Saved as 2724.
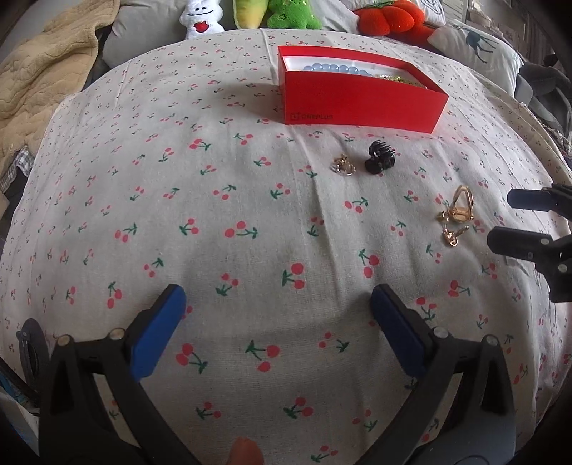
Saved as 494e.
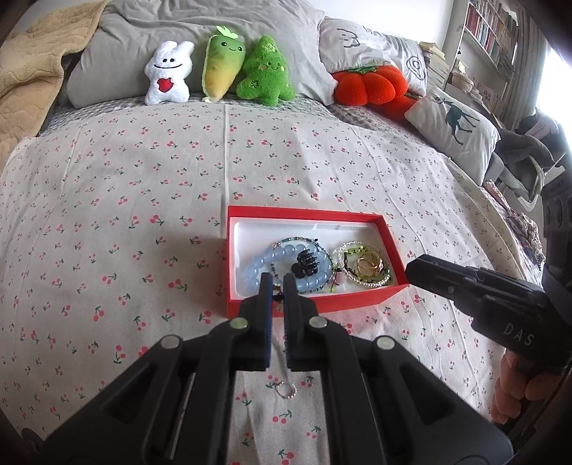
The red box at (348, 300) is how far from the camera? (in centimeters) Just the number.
18.9
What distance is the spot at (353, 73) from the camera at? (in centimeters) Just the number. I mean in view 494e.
64.8
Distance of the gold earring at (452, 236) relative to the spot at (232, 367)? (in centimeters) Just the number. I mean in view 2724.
15.9
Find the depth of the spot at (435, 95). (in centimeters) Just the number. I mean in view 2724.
15.0
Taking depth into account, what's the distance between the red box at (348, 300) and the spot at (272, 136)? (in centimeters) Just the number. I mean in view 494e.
29.2
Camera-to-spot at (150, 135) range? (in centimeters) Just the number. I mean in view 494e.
30.0
